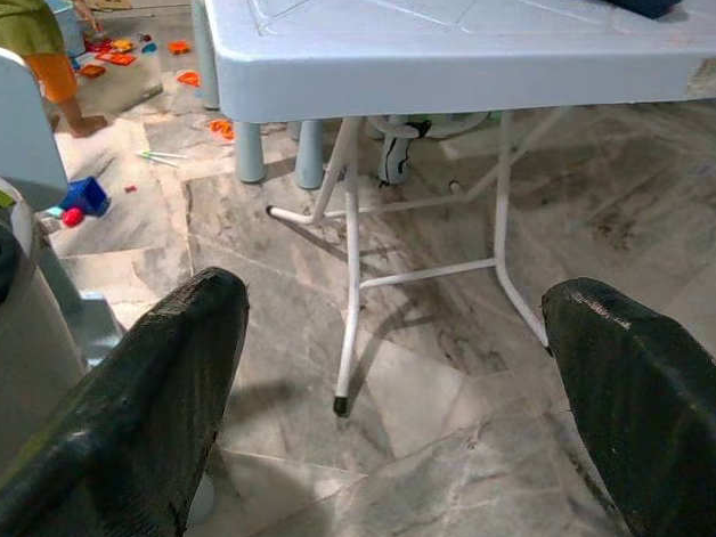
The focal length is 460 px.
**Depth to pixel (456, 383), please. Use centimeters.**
96.1

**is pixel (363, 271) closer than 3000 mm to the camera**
Yes

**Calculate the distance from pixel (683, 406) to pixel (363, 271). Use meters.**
1.071

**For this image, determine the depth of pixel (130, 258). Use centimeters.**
109.7

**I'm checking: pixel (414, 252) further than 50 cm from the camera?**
Yes

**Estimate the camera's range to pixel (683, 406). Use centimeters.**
6.1

